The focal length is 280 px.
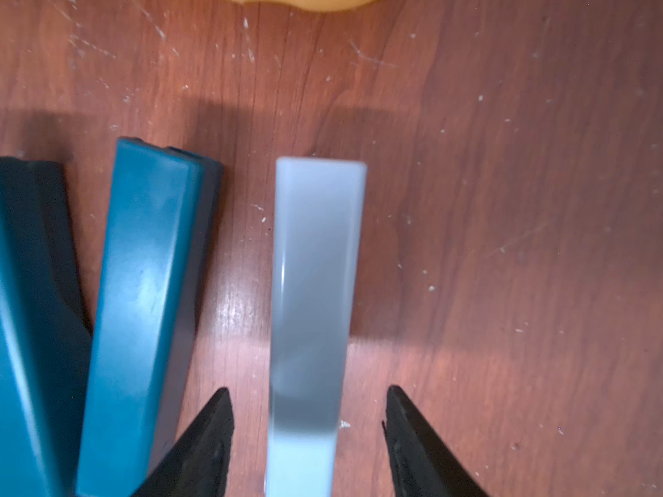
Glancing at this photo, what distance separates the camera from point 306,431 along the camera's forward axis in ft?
0.32

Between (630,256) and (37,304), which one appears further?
(630,256)

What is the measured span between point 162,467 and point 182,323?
0.05 metres

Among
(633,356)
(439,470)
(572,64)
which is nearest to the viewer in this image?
(439,470)

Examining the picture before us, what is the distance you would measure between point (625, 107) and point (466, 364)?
0.12 m

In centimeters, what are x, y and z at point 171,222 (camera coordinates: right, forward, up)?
(-4.9, 8.4, 0.7)

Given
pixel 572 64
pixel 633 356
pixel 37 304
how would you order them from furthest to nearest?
pixel 633 356 > pixel 572 64 > pixel 37 304

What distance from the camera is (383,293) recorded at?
0.13 m

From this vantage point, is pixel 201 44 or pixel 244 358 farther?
pixel 244 358

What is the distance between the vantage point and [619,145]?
0.406 ft

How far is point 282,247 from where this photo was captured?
0.09 metres

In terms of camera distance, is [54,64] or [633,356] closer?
[54,64]

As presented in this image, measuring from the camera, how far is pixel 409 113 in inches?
4.49

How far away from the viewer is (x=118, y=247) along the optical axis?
0.09 metres

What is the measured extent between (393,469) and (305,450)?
0.03 meters

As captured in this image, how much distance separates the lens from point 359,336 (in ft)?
0.43

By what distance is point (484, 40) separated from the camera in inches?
4.36

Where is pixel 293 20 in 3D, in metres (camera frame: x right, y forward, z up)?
(-0.014, 0.103, 0.079)

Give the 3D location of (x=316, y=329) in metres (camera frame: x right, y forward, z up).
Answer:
(-0.005, 0.091, -0.024)

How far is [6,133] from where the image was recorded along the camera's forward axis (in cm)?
10.2

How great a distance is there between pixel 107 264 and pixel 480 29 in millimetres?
154

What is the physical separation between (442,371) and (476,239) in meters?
0.06

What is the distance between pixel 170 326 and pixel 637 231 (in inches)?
7.67
